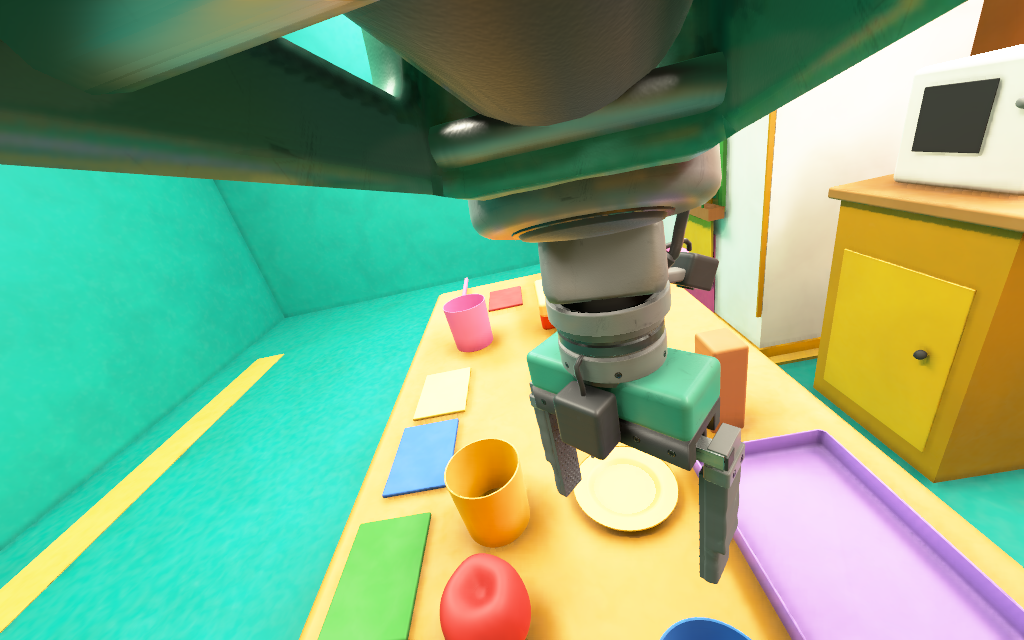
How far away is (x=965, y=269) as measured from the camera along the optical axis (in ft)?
3.30

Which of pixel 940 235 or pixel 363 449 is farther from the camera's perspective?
pixel 363 449

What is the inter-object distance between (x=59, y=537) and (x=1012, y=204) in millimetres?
3730

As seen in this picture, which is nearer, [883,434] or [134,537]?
[883,434]

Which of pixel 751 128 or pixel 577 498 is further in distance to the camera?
pixel 751 128

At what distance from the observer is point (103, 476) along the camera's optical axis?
223.6 cm

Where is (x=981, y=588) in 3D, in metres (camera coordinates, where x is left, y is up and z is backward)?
(-0.429, -0.245, -0.350)

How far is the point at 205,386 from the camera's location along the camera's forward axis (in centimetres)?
307.1

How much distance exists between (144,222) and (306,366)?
1.61 meters

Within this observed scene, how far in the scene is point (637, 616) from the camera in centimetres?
39.9

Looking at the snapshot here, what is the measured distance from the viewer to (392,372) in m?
2.62

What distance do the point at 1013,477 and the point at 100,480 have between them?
407.1 cm

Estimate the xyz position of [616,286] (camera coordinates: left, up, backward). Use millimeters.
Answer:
(-52, 17, -191)

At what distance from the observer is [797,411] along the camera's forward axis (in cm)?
59.4

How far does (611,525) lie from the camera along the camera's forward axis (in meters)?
0.48

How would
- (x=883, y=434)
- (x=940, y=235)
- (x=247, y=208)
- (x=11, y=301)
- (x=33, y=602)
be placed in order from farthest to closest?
(x=247, y=208) → (x=11, y=301) → (x=33, y=602) → (x=883, y=434) → (x=940, y=235)

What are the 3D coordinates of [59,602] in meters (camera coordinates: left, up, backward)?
(1.788, -1.116, -1.514)

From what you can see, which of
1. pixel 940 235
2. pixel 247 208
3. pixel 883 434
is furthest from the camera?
pixel 247 208

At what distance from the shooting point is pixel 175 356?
9.598ft

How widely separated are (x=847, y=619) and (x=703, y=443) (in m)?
0.33

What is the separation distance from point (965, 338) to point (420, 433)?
4.745 ft

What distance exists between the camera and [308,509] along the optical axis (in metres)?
1.67

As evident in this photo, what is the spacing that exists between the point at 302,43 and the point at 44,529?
3656 mm
